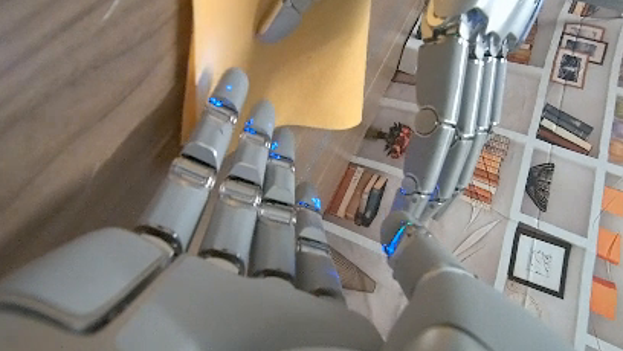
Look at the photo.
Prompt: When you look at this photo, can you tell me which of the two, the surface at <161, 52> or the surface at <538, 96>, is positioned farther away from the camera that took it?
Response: surface at <538, 96>

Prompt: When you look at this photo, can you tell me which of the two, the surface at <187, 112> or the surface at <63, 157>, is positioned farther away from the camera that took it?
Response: surface at <187, 112>

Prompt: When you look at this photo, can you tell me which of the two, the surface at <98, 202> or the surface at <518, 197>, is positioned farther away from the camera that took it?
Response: surface at <518, 197>

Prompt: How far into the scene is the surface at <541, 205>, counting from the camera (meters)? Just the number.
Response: 0.708

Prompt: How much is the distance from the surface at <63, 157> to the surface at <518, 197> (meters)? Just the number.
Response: 0.787

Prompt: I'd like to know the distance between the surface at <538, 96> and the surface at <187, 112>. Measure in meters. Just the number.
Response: 0.900

